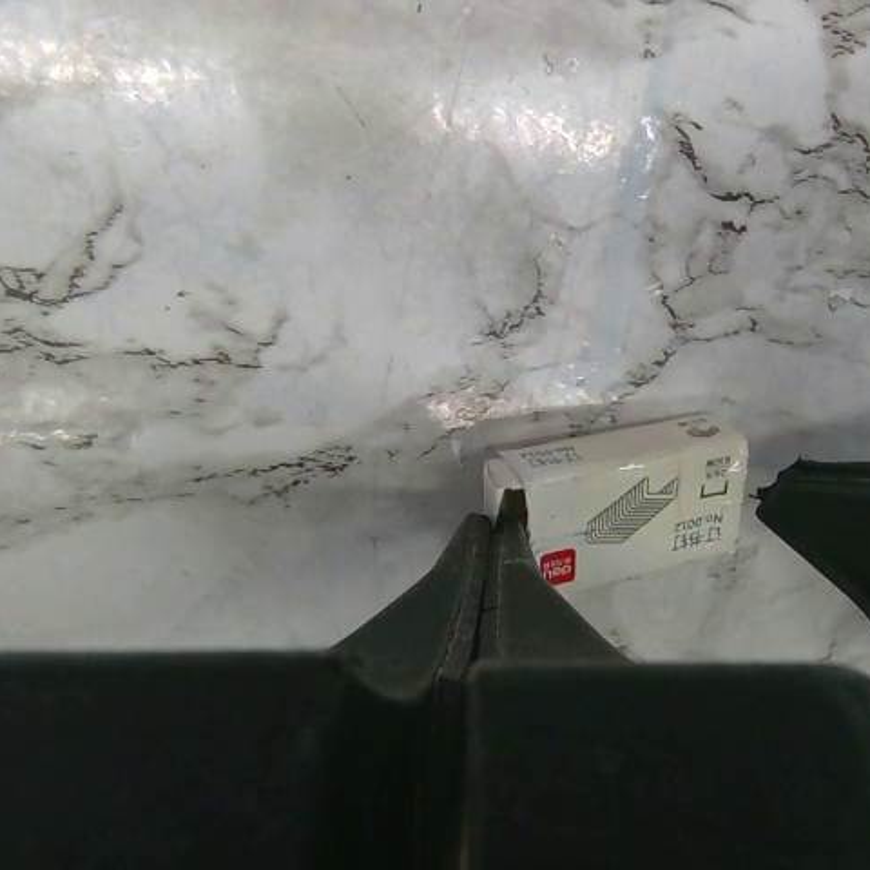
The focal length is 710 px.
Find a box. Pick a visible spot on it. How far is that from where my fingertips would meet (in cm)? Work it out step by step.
Where the fingertips would meet: pixel (492, 533), depth ~ 14.9 cm
Box: pixel (637, 499), depth ~ 15.2 cm
Ahead = object depth - fingertip depth = 15.2 - 14.9 = 0.3 cm
Right of the fingertips ~ 3.1 cm
Down from the fingertips ~ -0.7 cm
Distance = sqrt(ahead**2 + right**2 + down**2) = sqrt(0.3**2 + 3.1**2 + (-0.7)**2) = 3.2 cm
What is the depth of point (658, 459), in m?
0.151
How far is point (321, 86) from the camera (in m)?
0.123
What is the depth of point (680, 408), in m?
0.171
